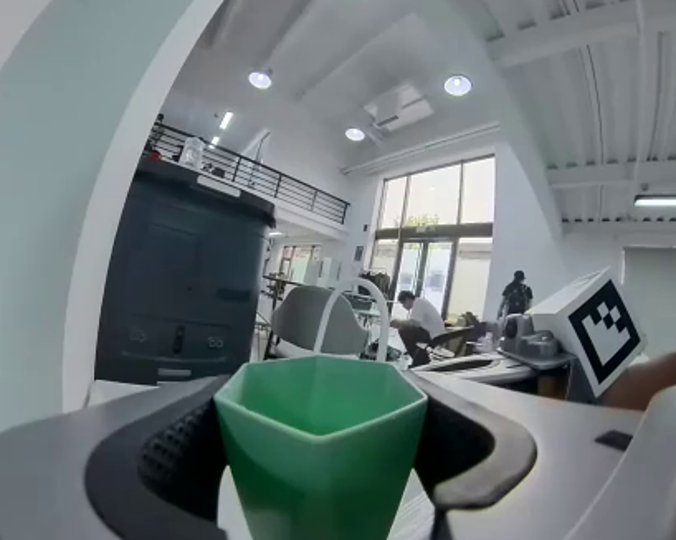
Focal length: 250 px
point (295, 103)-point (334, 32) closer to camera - point (334, 32)
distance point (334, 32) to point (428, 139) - 10.0 feet
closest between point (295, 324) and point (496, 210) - point (295, 324)
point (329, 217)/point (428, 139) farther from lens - point (329, 217)
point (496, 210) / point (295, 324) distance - 16.2 feet
